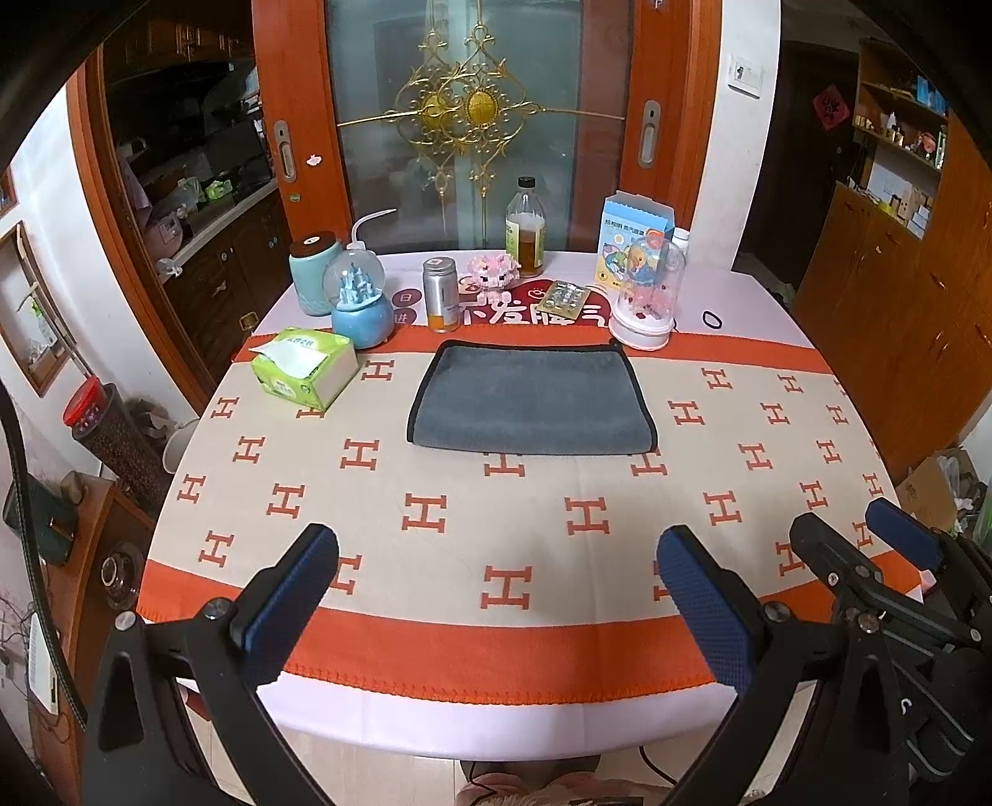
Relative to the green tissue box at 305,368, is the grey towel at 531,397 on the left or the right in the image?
right

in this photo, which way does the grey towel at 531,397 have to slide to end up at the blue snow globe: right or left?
left

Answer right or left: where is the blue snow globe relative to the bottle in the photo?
left

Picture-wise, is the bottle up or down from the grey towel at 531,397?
up

